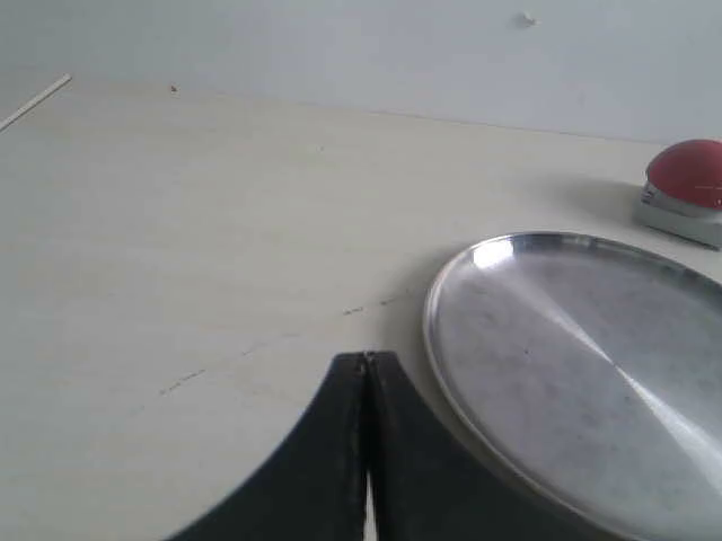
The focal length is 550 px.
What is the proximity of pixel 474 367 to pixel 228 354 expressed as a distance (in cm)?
14.4

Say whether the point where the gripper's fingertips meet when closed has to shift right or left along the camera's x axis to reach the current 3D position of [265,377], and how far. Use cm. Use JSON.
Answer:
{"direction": "left", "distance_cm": 5.4}

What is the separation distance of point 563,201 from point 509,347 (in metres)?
0.23

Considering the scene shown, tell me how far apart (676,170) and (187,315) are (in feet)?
1.41

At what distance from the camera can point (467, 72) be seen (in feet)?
2.06

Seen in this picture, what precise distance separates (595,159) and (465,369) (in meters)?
0.39

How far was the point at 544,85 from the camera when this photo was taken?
25.11 inches

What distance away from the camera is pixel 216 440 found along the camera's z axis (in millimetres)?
276

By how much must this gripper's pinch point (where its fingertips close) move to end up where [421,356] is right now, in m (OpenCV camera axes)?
(0.036, 0.035, 0.216)

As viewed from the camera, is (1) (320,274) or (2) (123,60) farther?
(2) (123,60)

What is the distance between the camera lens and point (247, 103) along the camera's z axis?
2.070 feet

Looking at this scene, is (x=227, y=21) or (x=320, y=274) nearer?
(x=320, y=274)

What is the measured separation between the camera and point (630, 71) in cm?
62.7

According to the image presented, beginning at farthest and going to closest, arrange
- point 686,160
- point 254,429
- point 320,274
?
point 686,160 → point 320,274 → point 254,429

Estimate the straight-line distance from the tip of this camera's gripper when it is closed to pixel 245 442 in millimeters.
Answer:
179

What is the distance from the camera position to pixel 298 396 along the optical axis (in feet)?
0.99

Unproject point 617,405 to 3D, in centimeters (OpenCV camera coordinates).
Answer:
(14.7, 9.1, 31.9)

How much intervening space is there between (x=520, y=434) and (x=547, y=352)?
0.235 feet

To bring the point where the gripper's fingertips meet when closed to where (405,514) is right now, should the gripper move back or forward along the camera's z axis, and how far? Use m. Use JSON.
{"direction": "back", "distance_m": 0.058}

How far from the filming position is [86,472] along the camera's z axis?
10.07 inches

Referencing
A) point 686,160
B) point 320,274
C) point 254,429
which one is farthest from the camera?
point 686,160

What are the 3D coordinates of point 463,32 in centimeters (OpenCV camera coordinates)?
(11.3, -23.1, 60.4)

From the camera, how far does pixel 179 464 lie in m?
0.26

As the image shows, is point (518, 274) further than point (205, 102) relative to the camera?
No

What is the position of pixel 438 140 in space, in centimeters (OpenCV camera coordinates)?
(8.7, -11.6, 61.1)

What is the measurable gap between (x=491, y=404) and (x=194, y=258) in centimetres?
21.9

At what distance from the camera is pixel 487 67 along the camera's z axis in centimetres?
62.6
